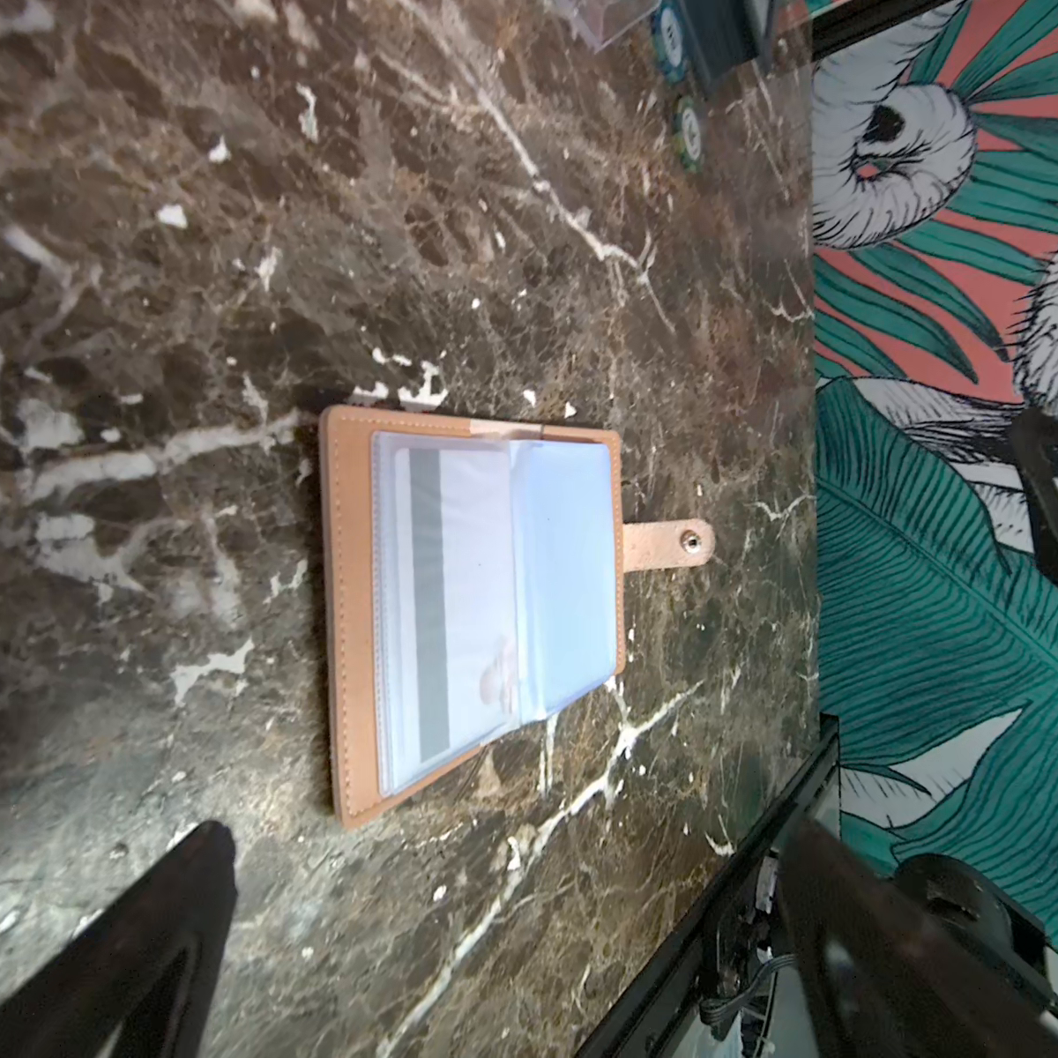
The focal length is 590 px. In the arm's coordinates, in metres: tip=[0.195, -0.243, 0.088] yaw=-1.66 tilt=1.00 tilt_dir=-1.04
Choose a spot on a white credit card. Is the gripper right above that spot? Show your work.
White credit card: at (450, 587)
Spot straight below the gripper: (240, 751)
Gap right in the picture ≈ 0.061 m
Gap up in the picture ≈ 0.034 m
Picture right, in the arm's axes = (cos(yaw), sin(yaw)) = (cos(-1.66), sin(-1.66)) = (-0.089, -0.996)
Picture up, in the arm's axes = (-sin(yaw), cos(yaw)) = (0.996, -0.089)
Move = gap right × picture right + gap up × picture up = 0.061 × (-0.089, -0.996) + 0.034 × (0.996, -0.089) = (0.028, -0.064) m
New position = tip + move = (0.195, -0.243) + (0.028, -0.064) = (0.223, -0.307) m
Distance to move = √(0.028² + (-0.064)²) = 0.070 m
Lined up (within 0.02 m)? 0.070 ≥ 0.02, so no
